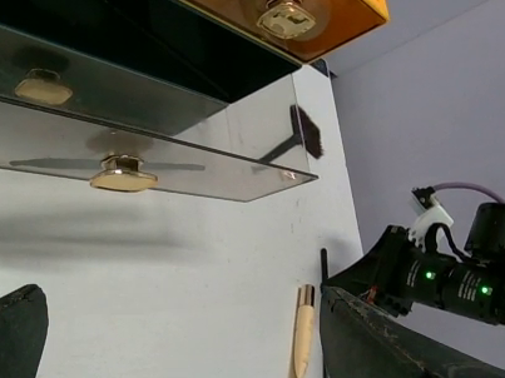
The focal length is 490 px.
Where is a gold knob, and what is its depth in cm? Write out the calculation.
Location: (120, 175)
Opposite edges: (124, 155), (124, 192)
Apparent size = 192 - 155 = 37 px
Real size ≈ 2.2 cm
Distance = focal length × real size / apparent size = 490 × 2.2 / 37 = 29.1 cm
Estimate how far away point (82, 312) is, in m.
0.38
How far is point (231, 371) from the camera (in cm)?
48.5
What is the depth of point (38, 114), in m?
0.22
